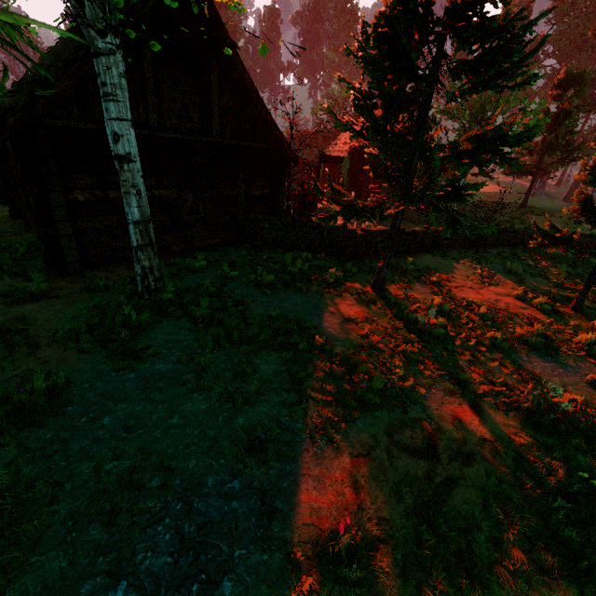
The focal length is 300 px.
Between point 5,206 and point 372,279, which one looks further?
point 5,206

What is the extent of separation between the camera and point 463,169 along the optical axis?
16.6 ft

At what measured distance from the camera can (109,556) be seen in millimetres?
2807

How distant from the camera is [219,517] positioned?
3.24 meters

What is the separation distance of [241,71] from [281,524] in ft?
38.5

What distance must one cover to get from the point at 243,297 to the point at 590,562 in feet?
23.5

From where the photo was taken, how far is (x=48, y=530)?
9.54ft

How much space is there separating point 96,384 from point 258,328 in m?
2.99

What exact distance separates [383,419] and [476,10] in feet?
24.8

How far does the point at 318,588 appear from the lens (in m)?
2.89

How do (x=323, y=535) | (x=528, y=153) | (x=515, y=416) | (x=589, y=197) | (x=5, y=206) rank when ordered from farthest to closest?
1. (x=528, y=153)
2. (x=5, y=206)
3. (x=589, y=197)
4. (x=515, y=416)
5. (x=323, y=535)

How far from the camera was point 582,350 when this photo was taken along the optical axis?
7.30 m

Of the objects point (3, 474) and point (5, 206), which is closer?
point (3, 474)

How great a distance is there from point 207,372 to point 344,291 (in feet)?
16.0

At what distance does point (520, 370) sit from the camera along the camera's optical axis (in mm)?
6457

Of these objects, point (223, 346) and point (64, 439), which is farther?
point (223, 346)

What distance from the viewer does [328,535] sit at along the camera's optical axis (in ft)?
10.8

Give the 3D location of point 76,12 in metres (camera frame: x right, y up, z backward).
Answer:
(-3.45, 4.45, -4.64)

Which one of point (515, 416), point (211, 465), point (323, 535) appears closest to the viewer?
point (323, 535)

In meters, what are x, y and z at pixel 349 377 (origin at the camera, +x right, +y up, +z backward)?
(0.95, -1.47, -5.49)

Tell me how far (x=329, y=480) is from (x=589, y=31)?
185 feet

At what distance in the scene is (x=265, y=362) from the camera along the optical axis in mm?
5516

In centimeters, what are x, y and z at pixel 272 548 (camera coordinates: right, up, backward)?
(-27, -260, -310)
